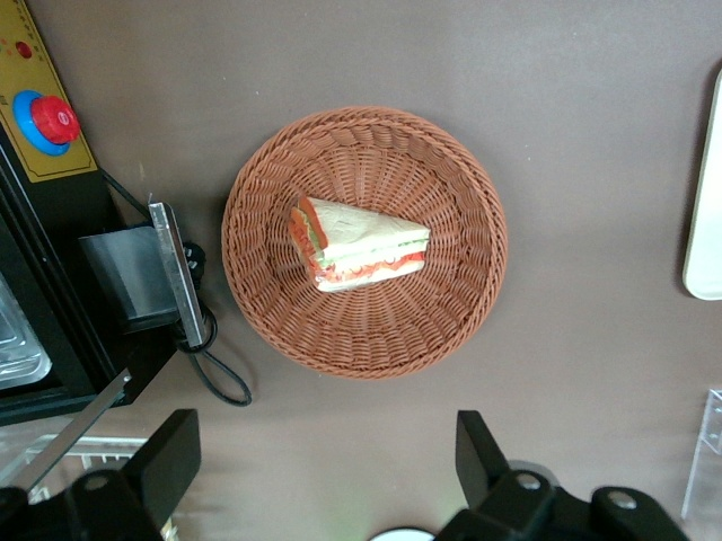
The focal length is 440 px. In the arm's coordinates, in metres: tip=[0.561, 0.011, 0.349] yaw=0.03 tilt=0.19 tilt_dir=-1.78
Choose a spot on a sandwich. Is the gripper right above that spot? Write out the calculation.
Sandwich: pixel (361, 245)
Spot straight below the gripper: (361, 241)
Gap right in the image ≈ 0.000 m
Gap up in the image ≈ -0.003 m
Image right, in the arm's axes = (cos(yaw), sin(yaw)) = (cos(0.03), sin(0.03)) = (1.000, 0.030)
Image up, in the arm's axes = (-sin(yaw), cos(yaw)) = (-0.030, 1.000)
Move = gap right × image right + gap up × image up = 0.000 × (1.000, 0.030) + (-0.003) × (-0.030, 1.000) = (0.000, -0.003) m
Target = tip + move = (0.561, 0.011) + (0.000, -0.003) = (0.561, 0.008) m
Distance to move = √(0.000² + (-0.003)²) = 0.003 m
Lined up (within 0.02 m)? 0.003 < 0.02, so yes
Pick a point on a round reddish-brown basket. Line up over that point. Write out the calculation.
Round reddish-brown basket: pixel (271, 304)
Spot straight below the gripper: (361, 241)
Gap right in the image ≈ -0.108 m
Gap up in the image ≈ -0.098 m
Image right, in the arm's axes = (cos(yaw), sin(yaw)) = (cos(0.03), sin(0.03)) = (1.000, 0.030)
Image up, in the arm's axes = (-sin(yaw), cos(yaw)) = (-0.030, 1.000)
Move = gap right × image right + gap up × image up = -0.108 × (1.000, 0.030) + (-0.098) × (-0.030, 1.000) = (-0.105, -0.101) m
Target = tip + move = (0.561, 0.011) + (-0.105, -0.101) = (0.456, -0.090) m
Distance to move = √((-0.105)² + (-0.101)²) = 0.146 m
Lined up before moving (within 0.02 m)? 0.146 ≥ 0.02, so no
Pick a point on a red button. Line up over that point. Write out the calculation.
Red button: pixel (43, 118)
Spot straight below the gripper: (361, 241)
Gap right in the image ≈ -0.281 m
Gap up in the image ≈ 0.105 m
Image right, in the arm's axes = (cos(yaw), sin(yaw)) = (cos(0.03), sin(0.03)) = (1.000, 0.030)
Image up, in the arm's axes = (-sin(yaw), cos(yaw)) = (-0.030, 1.000)
Move = gap right × image right + gap up × image up = -0.281 × (1.000, 0.030) + 0.105 × (-0.030, 1.000) = (-0.284, 0.097) m
Target = tip + move = (0.561, 0.011) + (-0.284, 0.097) = (0.277, 0.108) m
Distance to move = √((-0.284)² + 0.097²) = 0.300 m
Lined up before moving (within 0.02 m)? 0.300 ≥ 0.02, so no
